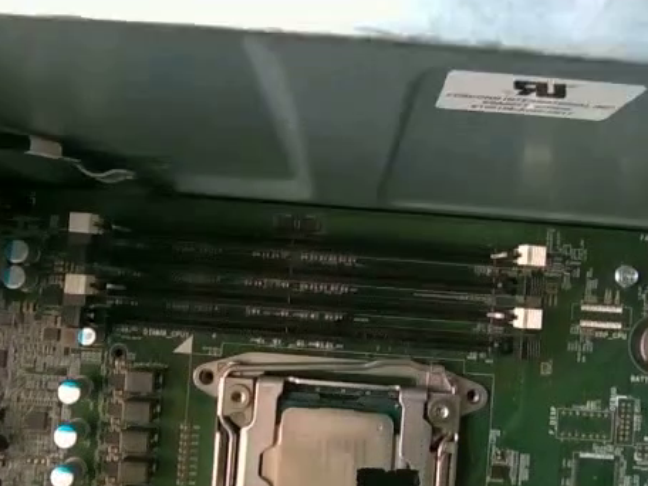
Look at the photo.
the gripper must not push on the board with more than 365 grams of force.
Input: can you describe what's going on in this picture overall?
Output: it's a view into an open computer case with a green circuit board inside. a processor sits in a metal socket frame near the bottom, with a row of long dark slots above it. a grey metal case wall with a white label runs across the top.
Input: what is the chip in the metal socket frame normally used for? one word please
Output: computing
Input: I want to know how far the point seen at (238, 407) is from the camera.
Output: about 18.9 cm
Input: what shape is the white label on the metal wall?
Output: rectangular
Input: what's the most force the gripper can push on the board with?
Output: 365 grams
